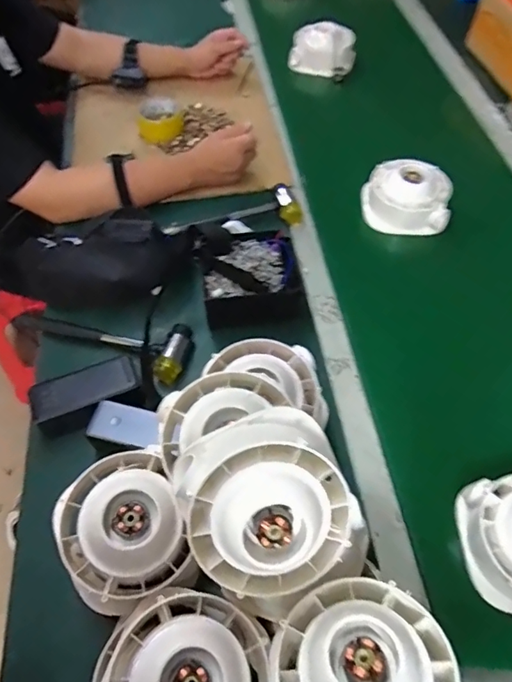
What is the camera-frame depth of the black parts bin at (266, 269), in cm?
69.7
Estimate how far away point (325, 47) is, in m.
1.043
